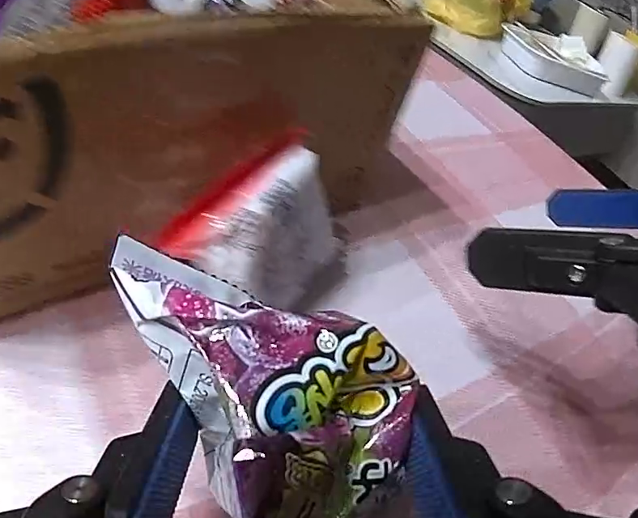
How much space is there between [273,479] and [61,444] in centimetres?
12.7

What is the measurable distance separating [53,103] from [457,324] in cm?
22.7

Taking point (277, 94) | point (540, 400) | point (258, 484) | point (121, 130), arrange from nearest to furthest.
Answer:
point (258, 484) < point (121, 130) < point (277, 94) < point (540, 400)

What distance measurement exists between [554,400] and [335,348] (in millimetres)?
191

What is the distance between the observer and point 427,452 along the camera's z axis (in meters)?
0.092

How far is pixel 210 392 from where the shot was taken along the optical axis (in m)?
0.105

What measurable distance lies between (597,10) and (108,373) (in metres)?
1.827

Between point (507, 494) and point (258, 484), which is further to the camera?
point (258, 484)

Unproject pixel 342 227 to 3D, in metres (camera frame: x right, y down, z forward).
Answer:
(0.014, -0.019, 0.301)

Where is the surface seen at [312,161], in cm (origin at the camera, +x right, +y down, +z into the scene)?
(-0.2, -4.2, 21.1)

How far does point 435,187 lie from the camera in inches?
14.50

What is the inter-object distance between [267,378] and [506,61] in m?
1.204

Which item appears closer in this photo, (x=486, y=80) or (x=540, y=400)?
(x=540, y=400)

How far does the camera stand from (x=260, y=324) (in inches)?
4.45

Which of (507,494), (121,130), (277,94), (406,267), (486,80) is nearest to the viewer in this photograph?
(507,494)

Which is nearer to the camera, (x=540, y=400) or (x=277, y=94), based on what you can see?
(x=277, y=94)

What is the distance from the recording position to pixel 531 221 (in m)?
0.372

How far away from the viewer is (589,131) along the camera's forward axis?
1.184 metres

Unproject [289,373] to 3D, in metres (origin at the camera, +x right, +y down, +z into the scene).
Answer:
(-0.006, 0.025, 0.106)

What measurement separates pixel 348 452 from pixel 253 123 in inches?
5.86

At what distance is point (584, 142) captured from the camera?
3.997 ft

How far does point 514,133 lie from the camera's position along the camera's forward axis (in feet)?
1.586

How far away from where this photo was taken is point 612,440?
232 millimetres
